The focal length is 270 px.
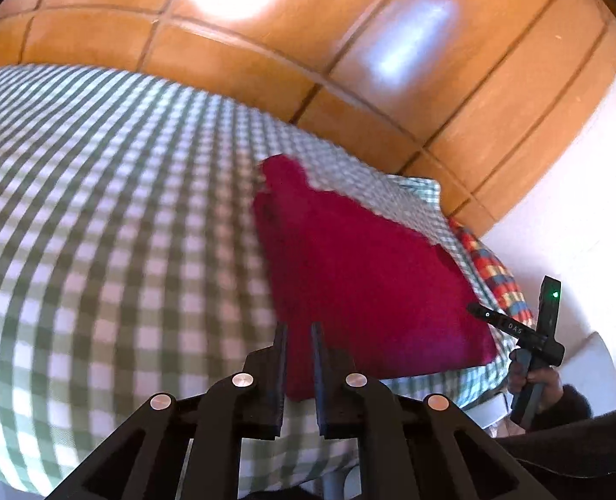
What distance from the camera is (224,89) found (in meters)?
0.532

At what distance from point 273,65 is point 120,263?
22.53 inches

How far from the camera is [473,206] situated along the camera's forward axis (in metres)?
1.050

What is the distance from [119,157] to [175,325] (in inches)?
8.20

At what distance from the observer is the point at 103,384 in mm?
104

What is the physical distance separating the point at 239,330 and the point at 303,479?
5.44 inches

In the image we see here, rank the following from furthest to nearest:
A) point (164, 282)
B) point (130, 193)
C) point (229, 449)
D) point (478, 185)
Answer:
point (478, 185), point (130, 193), point (164, 282), point (229, 449)

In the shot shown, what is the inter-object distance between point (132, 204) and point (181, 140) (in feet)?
0.496

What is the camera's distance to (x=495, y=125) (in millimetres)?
715

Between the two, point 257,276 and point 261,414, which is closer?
point 261,414

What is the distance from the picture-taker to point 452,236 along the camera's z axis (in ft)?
2.631

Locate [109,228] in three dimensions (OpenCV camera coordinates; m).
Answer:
(-0.163, -0.021, 0.174)

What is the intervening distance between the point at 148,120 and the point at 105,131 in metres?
0.077

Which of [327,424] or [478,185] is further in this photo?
[478,185]

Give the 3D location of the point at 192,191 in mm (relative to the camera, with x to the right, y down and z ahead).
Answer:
(-122, -63, 258)

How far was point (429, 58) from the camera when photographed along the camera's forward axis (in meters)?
0.531

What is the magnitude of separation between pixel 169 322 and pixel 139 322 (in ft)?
0.071

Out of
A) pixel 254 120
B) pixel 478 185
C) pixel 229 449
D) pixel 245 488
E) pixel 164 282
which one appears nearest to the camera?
pixel 229 449

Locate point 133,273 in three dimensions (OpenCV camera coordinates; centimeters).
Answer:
(-12.9, 1.5, 16.5)

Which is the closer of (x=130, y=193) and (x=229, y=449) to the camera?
(x=229, y=449)

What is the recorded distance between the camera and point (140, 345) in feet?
0.447

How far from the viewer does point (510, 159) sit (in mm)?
850

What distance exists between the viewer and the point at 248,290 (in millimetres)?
219
